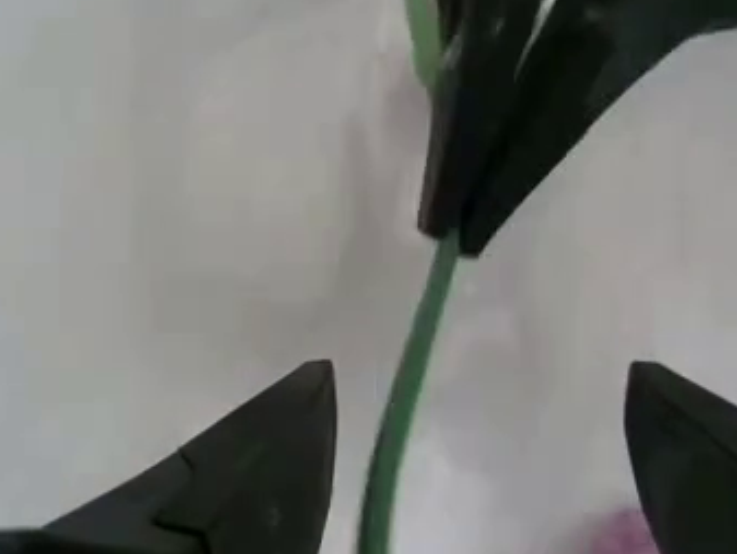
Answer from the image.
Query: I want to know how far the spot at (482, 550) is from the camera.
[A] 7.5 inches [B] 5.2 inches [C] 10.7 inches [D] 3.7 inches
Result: [A] 7.5 inches
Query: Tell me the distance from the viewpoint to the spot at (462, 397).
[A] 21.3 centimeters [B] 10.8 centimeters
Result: [A] 21.3 centimeters
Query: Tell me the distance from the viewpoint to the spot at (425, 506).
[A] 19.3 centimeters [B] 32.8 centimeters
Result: [A] 19.3 centimeters
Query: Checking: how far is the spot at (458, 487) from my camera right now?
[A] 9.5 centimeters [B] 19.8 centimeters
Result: [B] 19.8 centimeters
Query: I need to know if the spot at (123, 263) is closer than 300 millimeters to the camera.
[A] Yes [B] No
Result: [A] Yes
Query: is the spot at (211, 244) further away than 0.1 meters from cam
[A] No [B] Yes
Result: [B] Yes
